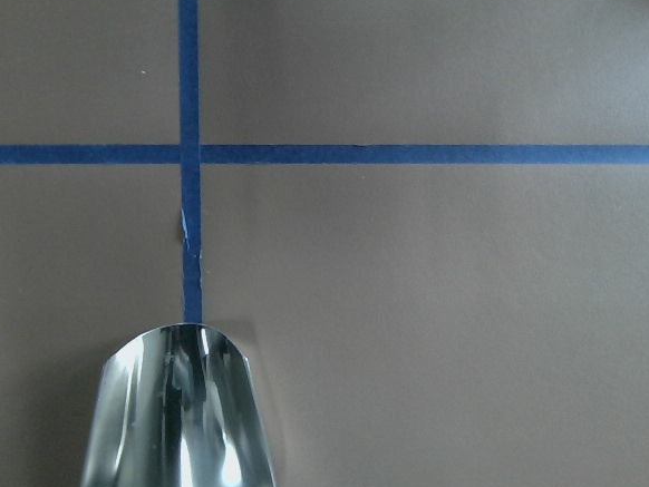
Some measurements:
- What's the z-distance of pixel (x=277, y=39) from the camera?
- Around 10.6 inches.
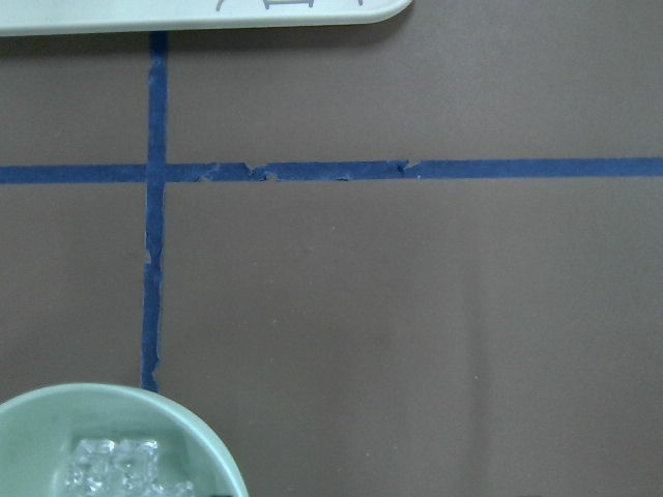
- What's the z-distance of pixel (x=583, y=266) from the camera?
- Around 9.6 inches.
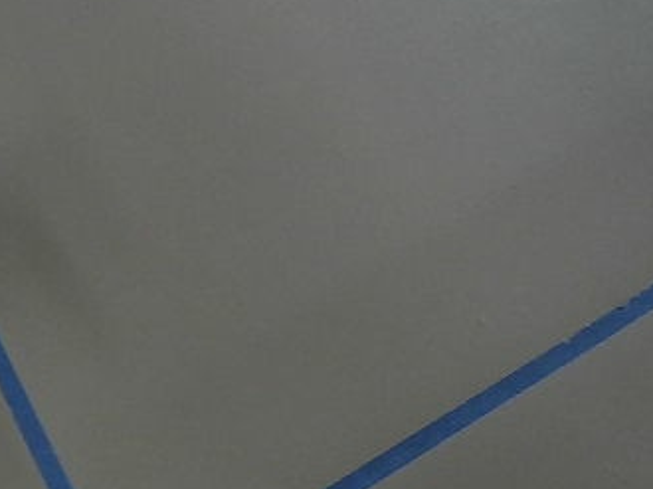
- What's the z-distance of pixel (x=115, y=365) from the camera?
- Around 17.0 inches.
